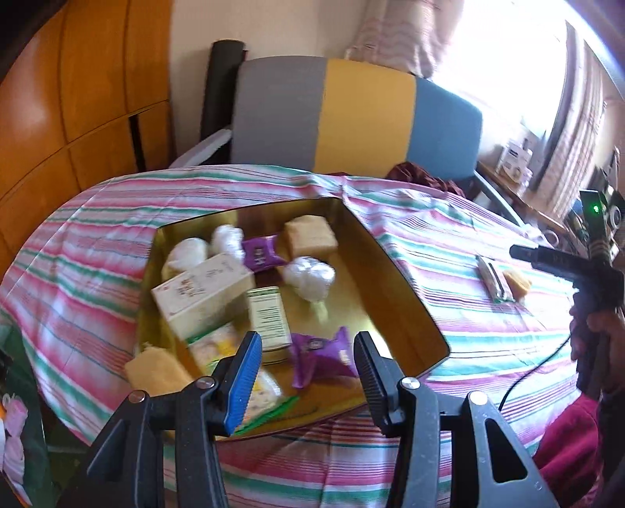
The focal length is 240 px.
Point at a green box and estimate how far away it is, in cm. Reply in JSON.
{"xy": [268, 316], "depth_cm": 21.8}
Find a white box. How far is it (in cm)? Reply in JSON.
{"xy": [203, 289], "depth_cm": 21.3}
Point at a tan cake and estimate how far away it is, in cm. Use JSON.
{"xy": [311, 234], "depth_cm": 30.7}
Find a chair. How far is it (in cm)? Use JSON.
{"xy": [367, 117], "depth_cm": 79.5}
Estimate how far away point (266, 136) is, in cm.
88.1
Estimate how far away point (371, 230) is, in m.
0.397
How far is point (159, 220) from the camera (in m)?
0.374
